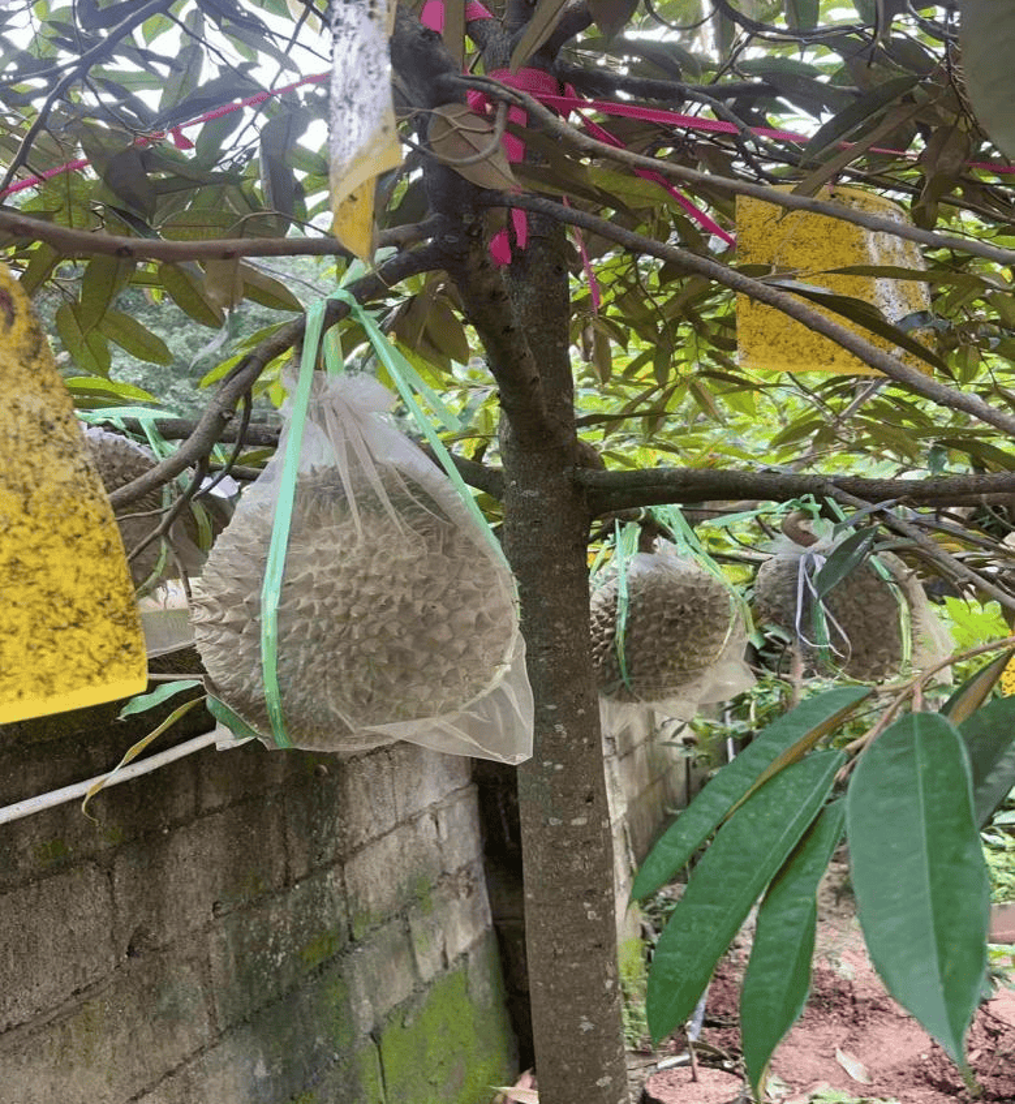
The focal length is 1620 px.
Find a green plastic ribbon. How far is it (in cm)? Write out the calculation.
Position in the image: (284, 528)
Edge pixels: (276, 743), (315, 305)
Size in pixels = √((315 − 276)² + (743 − 305)²) = 440 px
True size ≈ 33.4 cm
Distance from the camera = focal length × true size / size in pixels = 1620 × 33.4 / 440 = 123.0 cm
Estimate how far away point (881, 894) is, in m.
0.853
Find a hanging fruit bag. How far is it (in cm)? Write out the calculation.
Position in the image: (361, 587)
Edge pixels: (310, 317), (404, 739)
Size in pixels = √((404 − 310)² + (739 − 317)²) = 432 px
True size ≈ 35.2 cm
Distance from the camera = focal length × true size / size in pixels = 1620 × 35.2 / 432 = 132.0 cm
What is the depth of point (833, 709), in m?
1.016
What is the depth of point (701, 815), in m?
1.002
